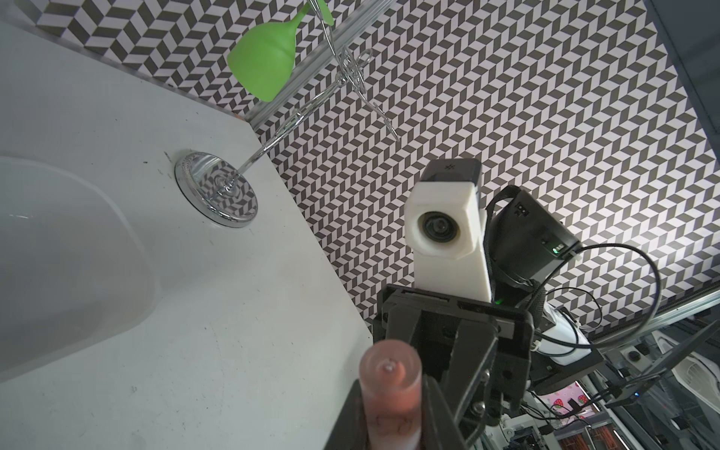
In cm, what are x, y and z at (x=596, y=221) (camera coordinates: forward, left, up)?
(64.3, -54.5, 5.1)

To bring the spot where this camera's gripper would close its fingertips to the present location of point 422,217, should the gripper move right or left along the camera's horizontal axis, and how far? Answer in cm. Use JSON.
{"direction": "right", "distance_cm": 2.1}

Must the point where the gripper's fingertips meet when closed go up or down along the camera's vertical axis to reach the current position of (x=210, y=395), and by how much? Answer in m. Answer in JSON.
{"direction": "down", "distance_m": 0.131}

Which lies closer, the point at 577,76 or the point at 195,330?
the point at 195,330

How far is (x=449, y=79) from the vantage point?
657 millimetres

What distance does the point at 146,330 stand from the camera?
29.3cm

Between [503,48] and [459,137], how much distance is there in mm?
215

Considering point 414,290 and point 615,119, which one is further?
point 615,119

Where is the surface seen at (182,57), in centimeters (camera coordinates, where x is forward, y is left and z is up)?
(50.0, 39.8, 34.4)

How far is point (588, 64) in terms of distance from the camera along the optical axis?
1.948ft

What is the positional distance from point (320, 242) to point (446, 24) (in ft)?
2.14

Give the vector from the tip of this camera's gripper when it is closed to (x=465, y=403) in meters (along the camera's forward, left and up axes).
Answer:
(0.024, -0.039, -0.021)

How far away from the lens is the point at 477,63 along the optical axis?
63.9cm

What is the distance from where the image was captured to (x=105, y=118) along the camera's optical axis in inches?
14.73

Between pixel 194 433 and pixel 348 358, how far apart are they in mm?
352

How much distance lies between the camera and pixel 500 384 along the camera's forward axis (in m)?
0.16

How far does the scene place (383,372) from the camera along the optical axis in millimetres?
75

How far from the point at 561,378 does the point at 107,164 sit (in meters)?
0.71

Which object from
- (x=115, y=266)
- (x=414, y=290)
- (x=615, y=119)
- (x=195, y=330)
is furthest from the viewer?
(x=615, y=119)

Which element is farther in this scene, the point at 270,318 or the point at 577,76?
the point at 577,76

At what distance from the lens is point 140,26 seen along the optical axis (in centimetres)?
42.5

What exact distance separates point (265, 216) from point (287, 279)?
0.15m

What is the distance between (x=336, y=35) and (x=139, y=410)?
0.81m

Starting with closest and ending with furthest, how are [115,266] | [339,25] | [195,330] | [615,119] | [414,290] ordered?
[414,290] < [115,266] < [195,330] < [615,119] < [339,25]

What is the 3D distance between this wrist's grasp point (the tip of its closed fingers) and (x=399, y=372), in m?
0.03

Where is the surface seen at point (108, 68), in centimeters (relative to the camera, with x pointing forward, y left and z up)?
(41.3, 44.8, 26.6)

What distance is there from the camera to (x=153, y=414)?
0.26m
